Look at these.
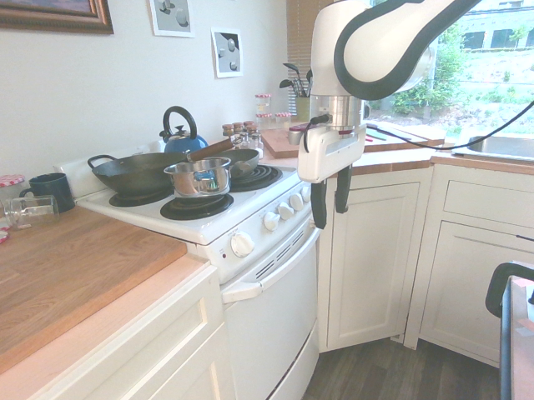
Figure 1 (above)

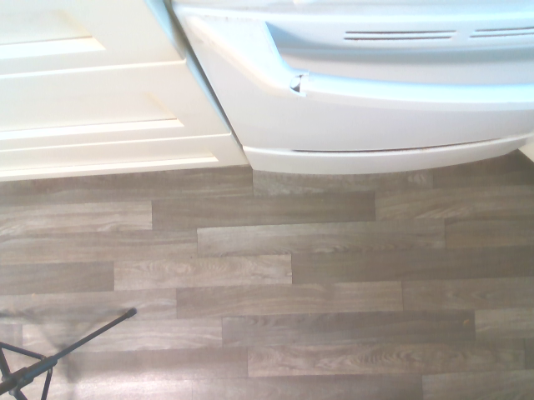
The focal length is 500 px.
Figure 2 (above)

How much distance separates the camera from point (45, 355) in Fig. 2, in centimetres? 137 cm.
